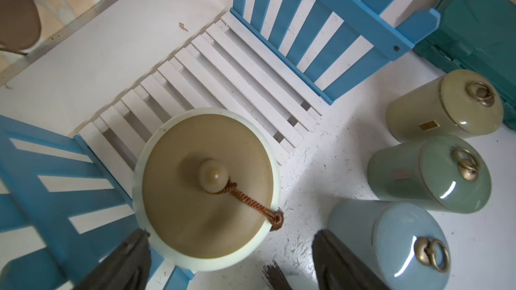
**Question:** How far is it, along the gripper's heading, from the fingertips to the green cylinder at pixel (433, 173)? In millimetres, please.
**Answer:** 106 mm.

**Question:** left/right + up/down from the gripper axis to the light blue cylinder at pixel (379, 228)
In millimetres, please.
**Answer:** 139 mm to the right; 81 mm down.

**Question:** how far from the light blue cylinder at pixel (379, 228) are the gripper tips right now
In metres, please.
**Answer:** 0.174 m.

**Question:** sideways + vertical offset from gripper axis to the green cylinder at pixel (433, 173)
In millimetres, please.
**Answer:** 212 mm to the right; 51 mm down.

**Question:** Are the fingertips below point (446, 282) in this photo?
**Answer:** No.

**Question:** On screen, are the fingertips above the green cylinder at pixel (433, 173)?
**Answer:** No.

